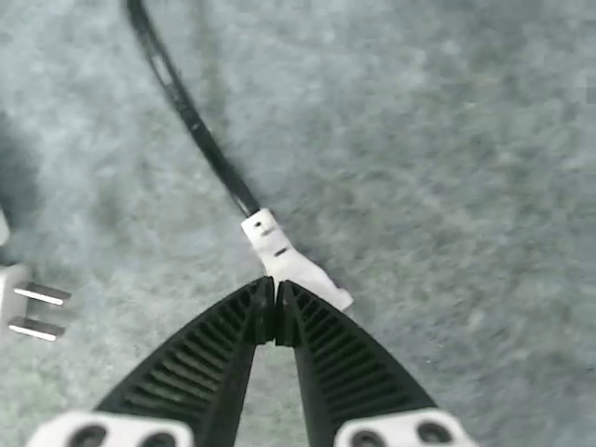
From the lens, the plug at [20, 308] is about 13.3 cm away.
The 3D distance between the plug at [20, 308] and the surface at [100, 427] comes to 8.2 cm.
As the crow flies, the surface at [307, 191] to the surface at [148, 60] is 5.9 cm.
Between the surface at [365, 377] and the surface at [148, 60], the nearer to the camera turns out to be the surface at [365, 377].
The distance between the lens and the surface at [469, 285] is 13.6 cm.
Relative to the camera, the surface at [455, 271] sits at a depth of 13.5 cm.
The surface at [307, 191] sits 12.8 cm from the camera.
